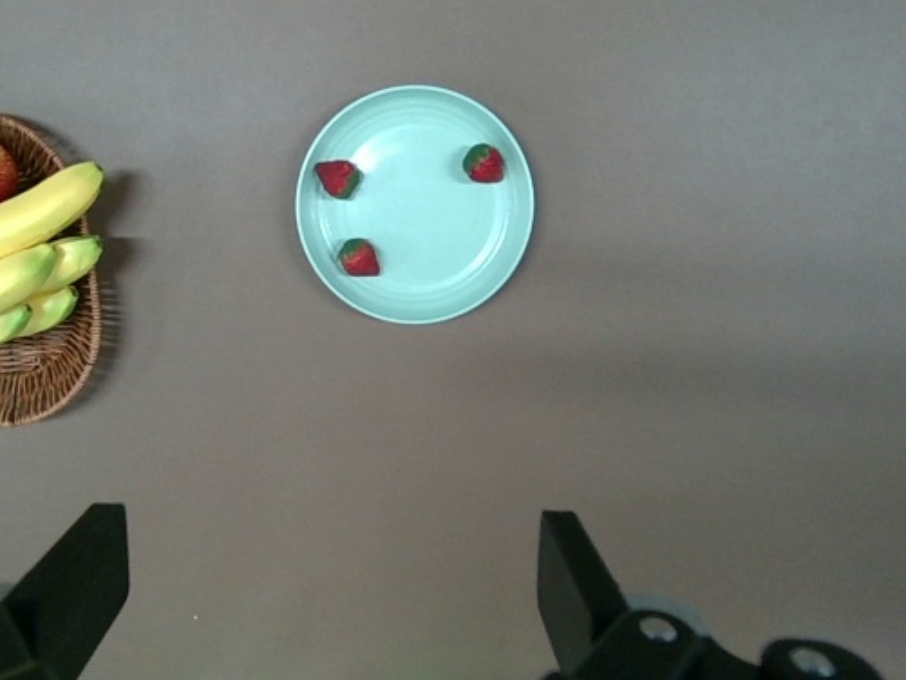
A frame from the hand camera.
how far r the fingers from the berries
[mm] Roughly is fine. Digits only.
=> 443
